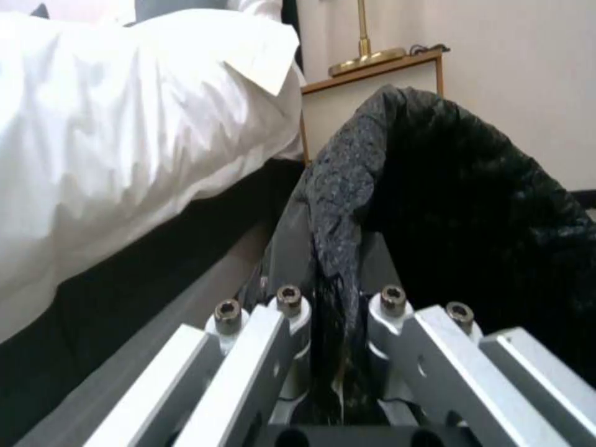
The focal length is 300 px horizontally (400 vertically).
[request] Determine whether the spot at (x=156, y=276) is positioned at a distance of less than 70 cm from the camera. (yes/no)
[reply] yes
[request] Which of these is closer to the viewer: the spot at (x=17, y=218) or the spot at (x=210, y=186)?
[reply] the spot at (x=17, y=218)
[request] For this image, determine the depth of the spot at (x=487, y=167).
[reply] approx. 18 cm
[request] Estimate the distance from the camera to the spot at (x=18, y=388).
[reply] approx. 34 cm
